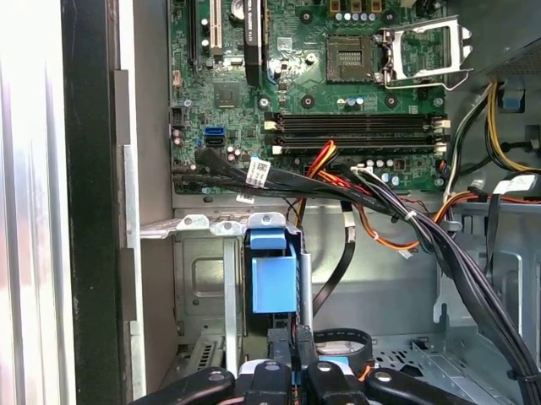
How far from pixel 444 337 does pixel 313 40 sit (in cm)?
30.1

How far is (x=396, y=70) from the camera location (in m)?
0.291

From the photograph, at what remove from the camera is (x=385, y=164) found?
11.63 inches

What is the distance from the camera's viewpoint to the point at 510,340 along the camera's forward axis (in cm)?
19.2

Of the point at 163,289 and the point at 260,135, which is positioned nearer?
the point at 163,289

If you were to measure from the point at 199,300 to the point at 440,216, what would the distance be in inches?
8.88

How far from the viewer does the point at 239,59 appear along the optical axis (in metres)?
0.290

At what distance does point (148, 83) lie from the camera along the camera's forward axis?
0.236 metres

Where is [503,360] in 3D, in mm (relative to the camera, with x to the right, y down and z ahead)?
(171, 113, 242)

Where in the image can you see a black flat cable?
(341, 268)

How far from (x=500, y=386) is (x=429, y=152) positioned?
7.47 inches

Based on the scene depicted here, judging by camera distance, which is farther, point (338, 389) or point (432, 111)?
point (432, 111)

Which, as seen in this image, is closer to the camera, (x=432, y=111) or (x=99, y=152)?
(x=99, y=152)

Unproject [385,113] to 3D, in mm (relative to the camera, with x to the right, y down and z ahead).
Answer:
(104, -83, 298)

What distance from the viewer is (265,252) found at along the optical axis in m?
0.158

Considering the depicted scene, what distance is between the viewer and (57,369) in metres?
0.311

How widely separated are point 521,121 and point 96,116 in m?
0.360

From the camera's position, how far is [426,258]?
0.321 meters
